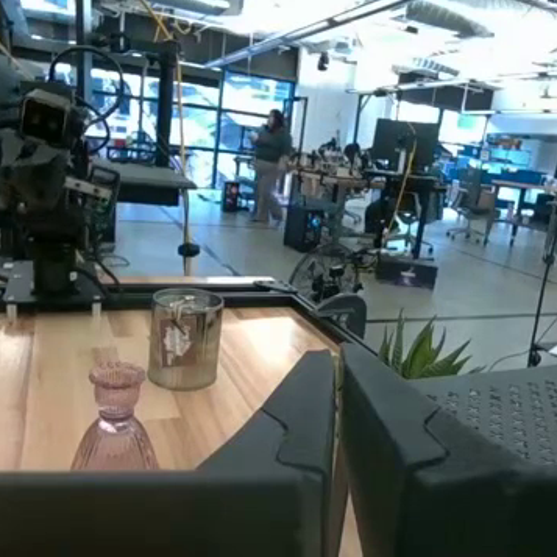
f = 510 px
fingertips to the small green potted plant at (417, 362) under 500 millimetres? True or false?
true
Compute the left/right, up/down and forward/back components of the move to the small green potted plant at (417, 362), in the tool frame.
93 millimetres to the right / 156 millimetres down / 272 millimetres forward
